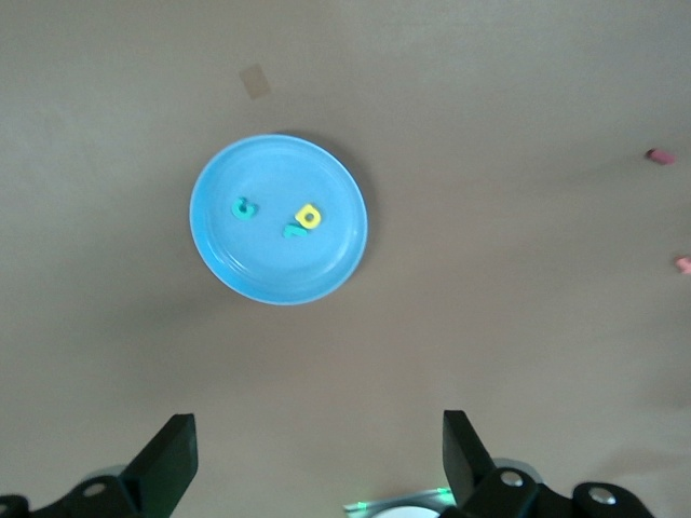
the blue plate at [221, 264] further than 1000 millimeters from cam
no
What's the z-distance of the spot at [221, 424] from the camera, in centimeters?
about 61 centimeters
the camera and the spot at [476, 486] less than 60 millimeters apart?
no
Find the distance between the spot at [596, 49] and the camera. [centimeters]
about 42 centimeters
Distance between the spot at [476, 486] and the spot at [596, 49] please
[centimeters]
about 47 centimeters
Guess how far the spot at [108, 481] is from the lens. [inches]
about 4 inches
